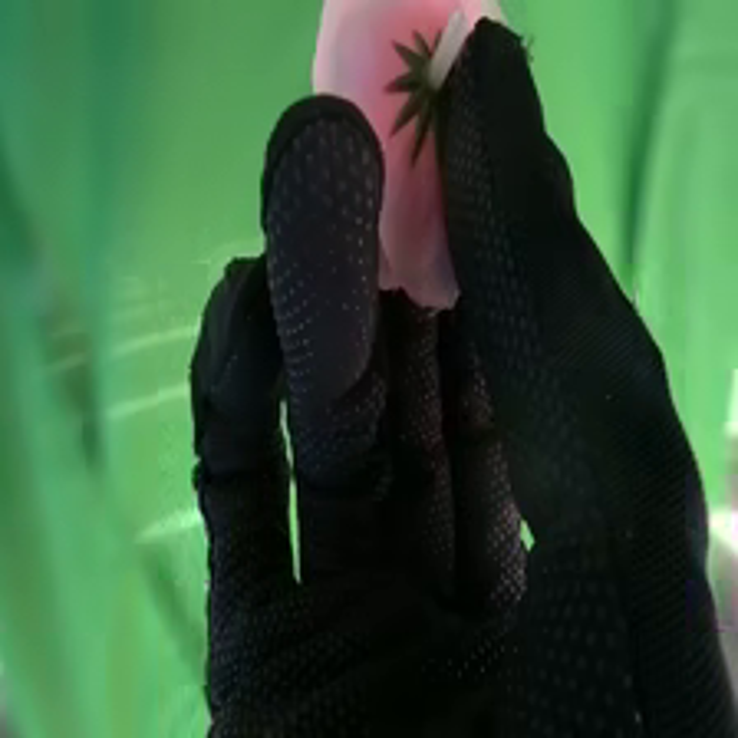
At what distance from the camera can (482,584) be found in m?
0.103

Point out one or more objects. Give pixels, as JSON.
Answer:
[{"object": "pink flower", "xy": [354, 47]}, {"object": "short pale stem", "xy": [446, 47]}]
